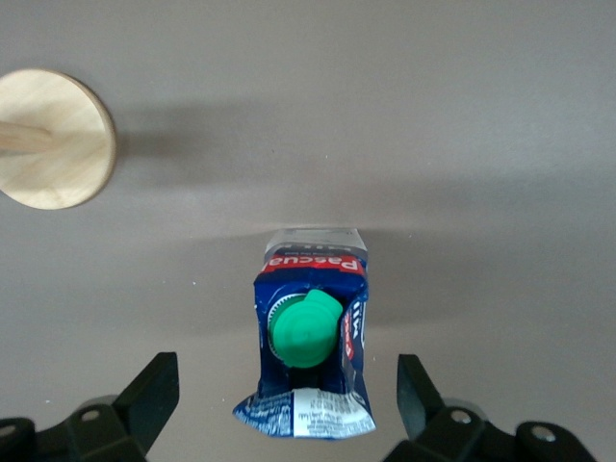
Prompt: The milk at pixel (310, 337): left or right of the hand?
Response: right

